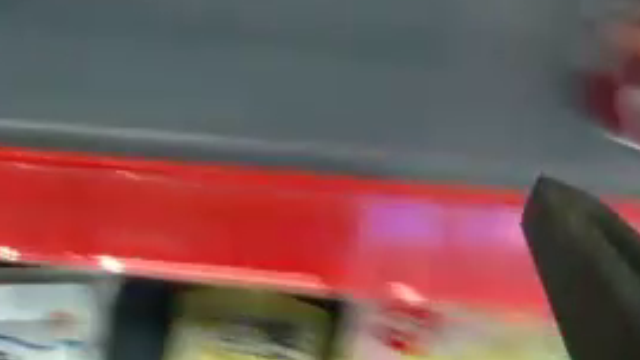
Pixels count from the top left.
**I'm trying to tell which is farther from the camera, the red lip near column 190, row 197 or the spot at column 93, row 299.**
The spot at column 93, row 299.

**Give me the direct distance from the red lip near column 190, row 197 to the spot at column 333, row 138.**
About 5.0 centimetres.

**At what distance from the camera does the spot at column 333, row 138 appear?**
About 26.1 centimetres.

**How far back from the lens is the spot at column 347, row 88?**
About 28.7 centimetres.

